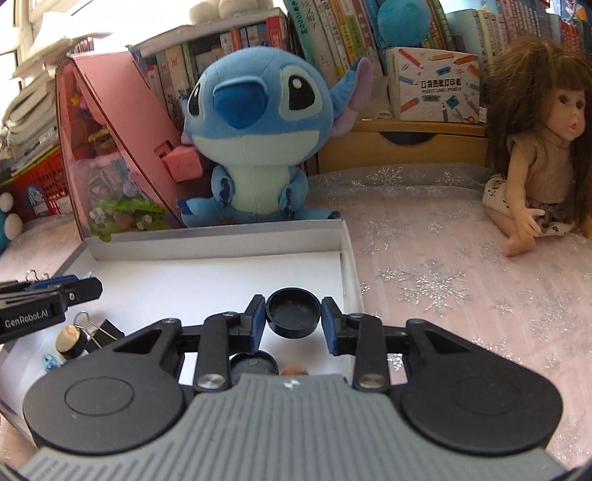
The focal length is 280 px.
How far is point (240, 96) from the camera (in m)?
0.201
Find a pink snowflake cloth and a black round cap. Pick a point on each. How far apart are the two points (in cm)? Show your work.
Pink snowflake cloth: at (462, 281), depth ~ 19.8 cm
Black round cap: at (293, 312), depth ~ 15.5 cm
Gap in the image plane ~ 14.2 cm
Depth gap = 19.8 - 15.5 = 4.3 cm
Straight-line distance = sqrt(gap in the image plane**2 + depth gap**2) = sqrt(14.2**2 + 4.3**2) = 14.8 cm
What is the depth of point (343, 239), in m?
0.227
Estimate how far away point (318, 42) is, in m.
0.310
